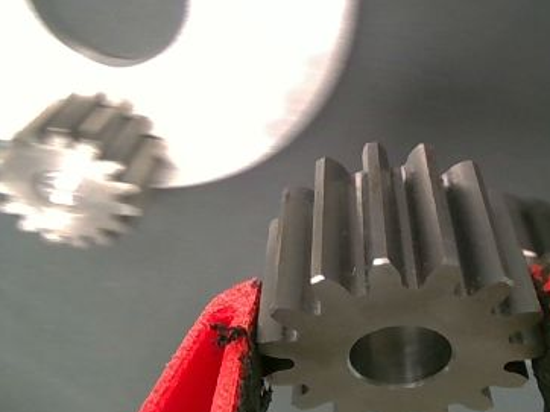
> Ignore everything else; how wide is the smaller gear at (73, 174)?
approximately 5 cm
